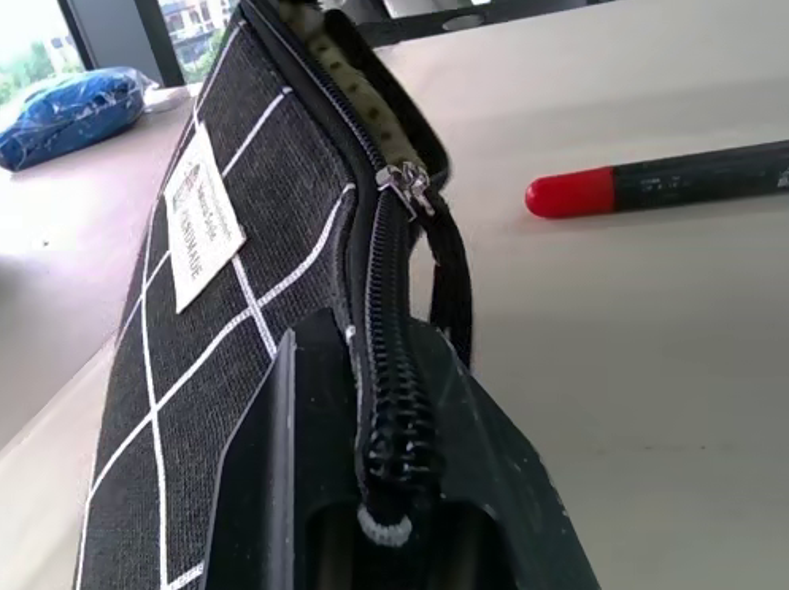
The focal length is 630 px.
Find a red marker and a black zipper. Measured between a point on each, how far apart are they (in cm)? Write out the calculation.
Red marker: at (772, 167), depth ≈ 22.1 cm
Black zipper: at (397, 463), depth ≈ 6.4 cm
Offset across the image ≈ 17.2 cm
Depth offset = 22.1 - 6.4 = 15.7 cm
Distance = √(offset across the image² + depth offset²) = √(17.2² + 15.7²) = 23.3 cm
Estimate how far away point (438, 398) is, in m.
0.071
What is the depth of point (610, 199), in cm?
24.2
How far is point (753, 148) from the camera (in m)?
0.225
